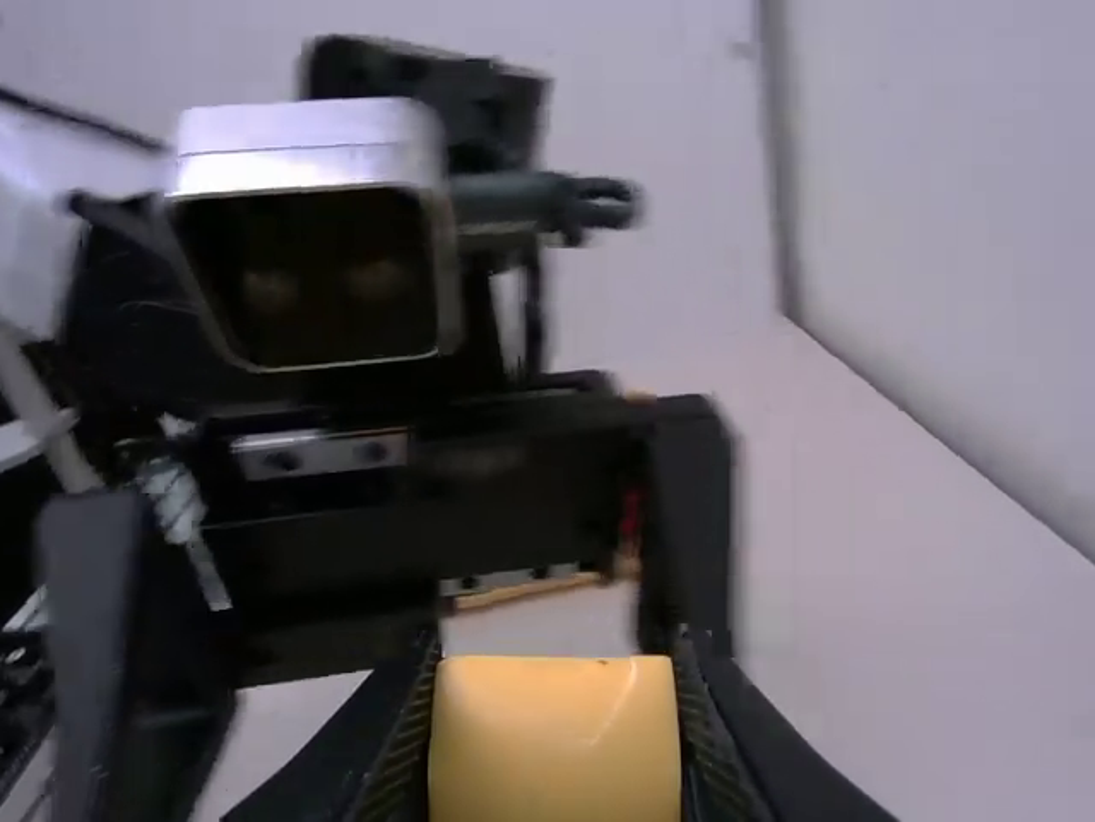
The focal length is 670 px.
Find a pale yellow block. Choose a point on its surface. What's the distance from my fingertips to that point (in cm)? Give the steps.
Where the fingertips would meet: at (554, 665), depth ~ 9.5 cm
Pale yellow block: at (541, 740), depth ~ 8.2 cm
Forward = object depth - fingertip depth = 8.2 - 9.5 = -1.3 cm
Right of the fingertips ~ -0.2 cm
Down from the fingertips ~ 0.5 cm
Distance = sqrt(forward**2 + right**2 + down**2) = sqrt((-1.3)**2 + (-0.2)**2 + 0.5**2) = 1.4 cm
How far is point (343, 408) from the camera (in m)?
0.152
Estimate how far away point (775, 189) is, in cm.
78.6
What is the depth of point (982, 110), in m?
0.463
